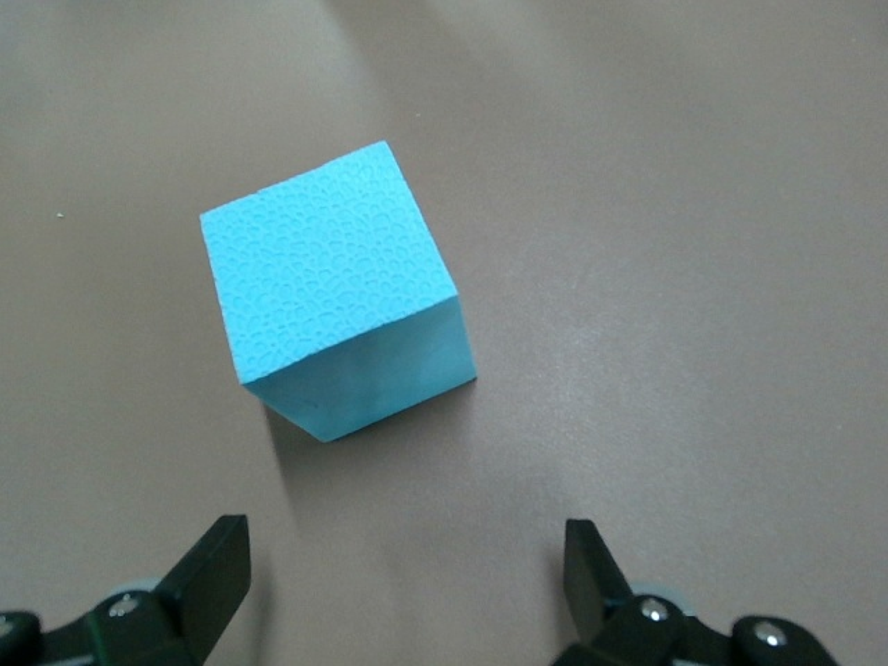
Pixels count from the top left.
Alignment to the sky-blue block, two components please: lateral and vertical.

1.9 centimeters to the left and 7.3 centimeters up.

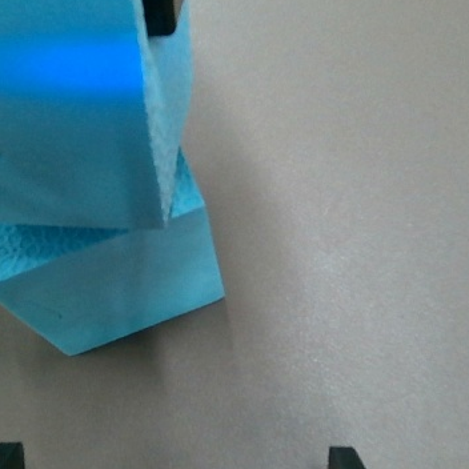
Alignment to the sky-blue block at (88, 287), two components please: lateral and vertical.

2.6 centimeters to the left and 5.6 centimeters up.

